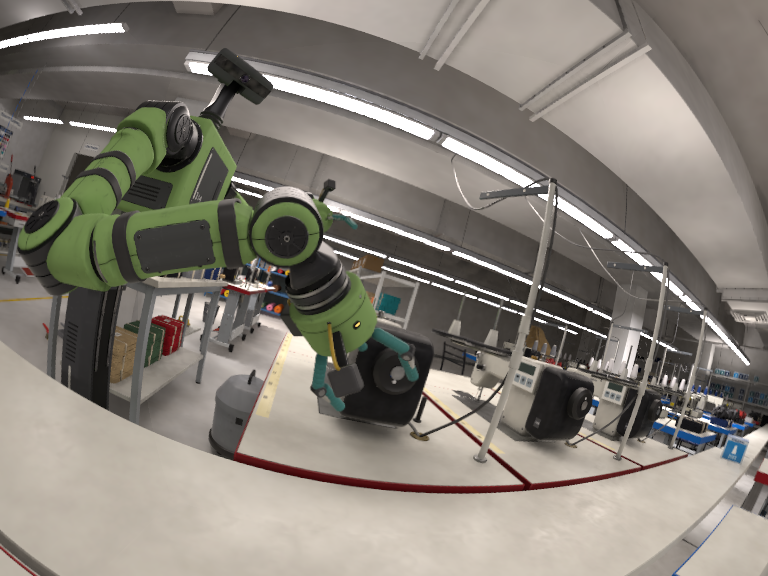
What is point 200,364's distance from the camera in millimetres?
2108

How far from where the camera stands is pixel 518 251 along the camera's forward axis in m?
5.08

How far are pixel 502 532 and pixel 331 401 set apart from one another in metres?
0.32

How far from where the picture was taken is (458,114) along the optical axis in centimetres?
201.8

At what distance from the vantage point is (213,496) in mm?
269

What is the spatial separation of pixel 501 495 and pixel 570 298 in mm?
4898

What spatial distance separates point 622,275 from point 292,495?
4.78 m

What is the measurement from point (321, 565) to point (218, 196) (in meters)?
0.78

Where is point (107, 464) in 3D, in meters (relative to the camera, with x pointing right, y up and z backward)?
(-0.318, -0.203, -0.218)

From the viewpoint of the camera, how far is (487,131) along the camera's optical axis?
81.70 inches

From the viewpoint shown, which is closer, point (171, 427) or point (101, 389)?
point (101, 389)

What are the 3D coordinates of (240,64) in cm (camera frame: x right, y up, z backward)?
(-33.1, 51.6, -54.1)

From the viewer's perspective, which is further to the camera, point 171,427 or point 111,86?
point 111,86

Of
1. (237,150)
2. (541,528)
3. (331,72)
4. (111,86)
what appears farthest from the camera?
(237,150)

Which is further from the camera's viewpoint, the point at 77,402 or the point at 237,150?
the point at 237,150

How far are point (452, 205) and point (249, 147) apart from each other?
3253 mm

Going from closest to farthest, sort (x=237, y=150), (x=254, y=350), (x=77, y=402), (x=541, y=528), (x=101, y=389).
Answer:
1. (x=77, y=402)
2. (x=541, y=528)
3. (x=101, y=389)
4. (x=254, y=350)
5. (x=237, y=150)

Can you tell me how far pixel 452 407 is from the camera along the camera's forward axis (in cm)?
99.2

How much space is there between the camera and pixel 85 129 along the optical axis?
12.469 feet

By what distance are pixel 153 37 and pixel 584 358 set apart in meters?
11.68

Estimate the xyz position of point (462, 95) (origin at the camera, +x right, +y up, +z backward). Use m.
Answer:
(0.598, 1.466, -2.028)

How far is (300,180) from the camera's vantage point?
4217 millimetres

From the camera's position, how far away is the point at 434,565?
256mm
